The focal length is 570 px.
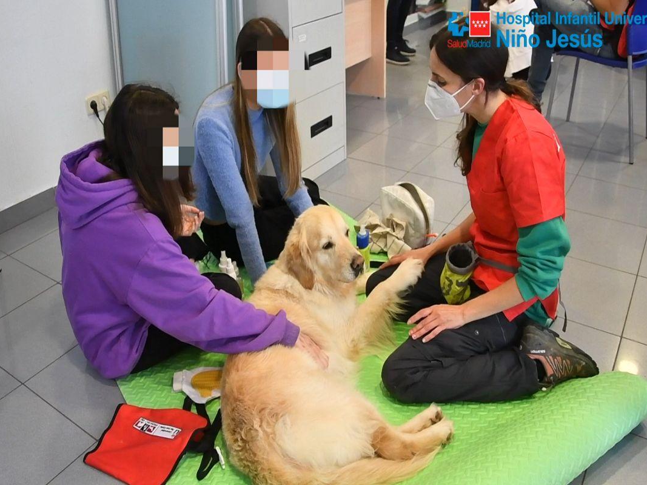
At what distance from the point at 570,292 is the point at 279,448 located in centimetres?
158

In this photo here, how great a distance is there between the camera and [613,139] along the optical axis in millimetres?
3889

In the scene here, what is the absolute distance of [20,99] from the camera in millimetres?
2853

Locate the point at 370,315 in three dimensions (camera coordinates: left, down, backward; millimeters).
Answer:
(-170, 263, -2043)

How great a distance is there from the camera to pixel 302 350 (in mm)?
1738

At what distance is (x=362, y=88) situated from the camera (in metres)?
4.86

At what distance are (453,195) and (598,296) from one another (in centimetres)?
106

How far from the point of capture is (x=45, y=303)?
7.97 feet

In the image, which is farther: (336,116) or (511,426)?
(336,116)

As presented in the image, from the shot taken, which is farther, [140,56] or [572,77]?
[572,77]

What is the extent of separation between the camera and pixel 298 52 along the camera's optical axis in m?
2.97

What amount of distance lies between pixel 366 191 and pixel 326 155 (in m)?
0.36

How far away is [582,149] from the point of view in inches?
149

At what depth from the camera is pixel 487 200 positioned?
5.78 feet

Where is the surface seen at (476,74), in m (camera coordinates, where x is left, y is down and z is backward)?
(-0.45, -0.49, -1.65)

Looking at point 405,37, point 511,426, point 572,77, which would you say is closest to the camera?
point 511,426

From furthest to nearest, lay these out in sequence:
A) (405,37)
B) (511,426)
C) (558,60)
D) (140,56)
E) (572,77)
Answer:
(405,37)
(572,77)
(558,60)
(140,56)
(511,426)

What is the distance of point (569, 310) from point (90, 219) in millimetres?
1851

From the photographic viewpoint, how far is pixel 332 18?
315cm

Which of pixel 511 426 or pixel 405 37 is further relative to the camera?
pixel 405 37

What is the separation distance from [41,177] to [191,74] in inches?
38.8

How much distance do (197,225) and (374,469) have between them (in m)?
1.15

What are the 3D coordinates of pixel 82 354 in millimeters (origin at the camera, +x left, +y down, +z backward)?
(914, 425, -2173)
